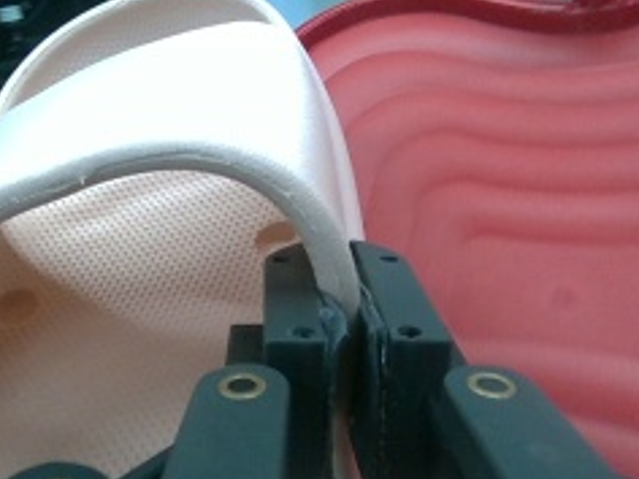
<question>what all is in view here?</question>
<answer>A dark gripper, a pale pink slipper-like item with a textured surface, and a red ridged tray-like object.</answer>
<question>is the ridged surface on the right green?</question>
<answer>no, it's red/pinkish-red</answer>
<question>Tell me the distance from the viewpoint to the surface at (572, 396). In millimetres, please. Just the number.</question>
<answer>173</answer>
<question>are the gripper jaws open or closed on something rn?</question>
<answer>They're closed on the edge of the pale slipper-like item's strap.</answer>
